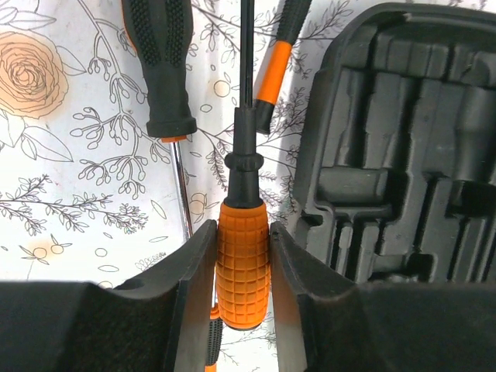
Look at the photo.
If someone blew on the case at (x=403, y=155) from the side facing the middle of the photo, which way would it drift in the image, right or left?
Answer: Right.
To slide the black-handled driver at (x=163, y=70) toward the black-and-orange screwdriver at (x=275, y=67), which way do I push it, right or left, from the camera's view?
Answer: Right.
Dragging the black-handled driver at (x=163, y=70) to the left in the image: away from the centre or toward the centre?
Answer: Away from the centre.
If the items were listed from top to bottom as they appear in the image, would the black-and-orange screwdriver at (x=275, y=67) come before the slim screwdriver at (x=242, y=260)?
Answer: Yes.
